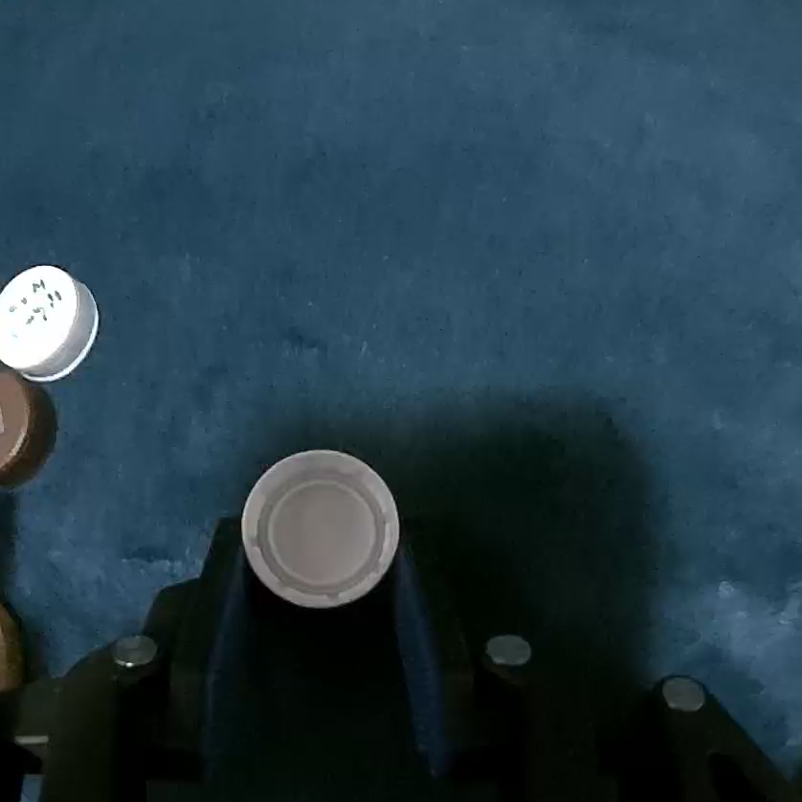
Of the two, the blue velvet cushion at (x=418, y=174) and the small white round plastic cap at (x=320, y=528), which is closest to the camera? small white round plastic cap
Does a 7 cm opening suffice to grasp the small white round plastic cap at (x=320, y=528) across its width? (Y/N) Y
How far is the small white round plastic cap at (x=320, y=528) located from the blue velvet cushion at (x=418, y=174) in centimetres? Digits only. 10
